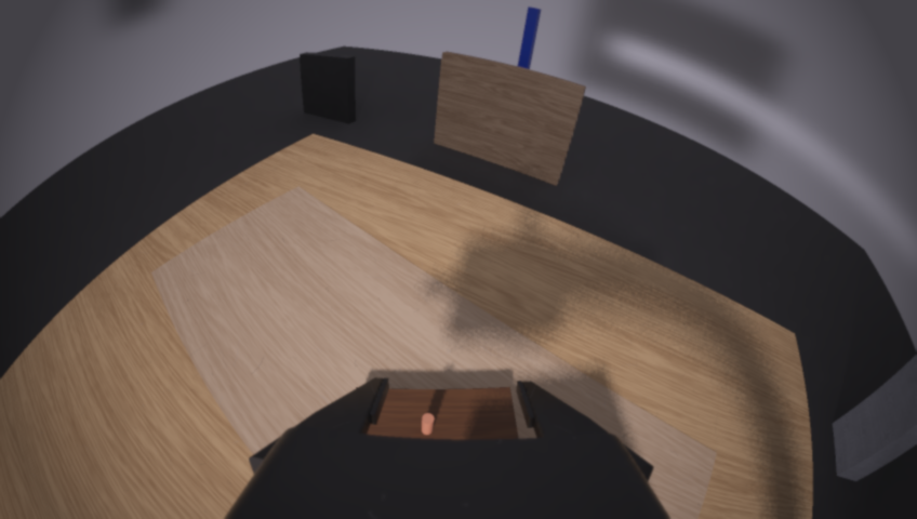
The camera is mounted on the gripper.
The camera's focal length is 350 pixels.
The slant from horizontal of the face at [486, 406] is 0°.
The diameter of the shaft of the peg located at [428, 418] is 0.7 centimeters.
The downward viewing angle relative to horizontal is 43°.
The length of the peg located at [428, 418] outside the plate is 2.2 centimeters.
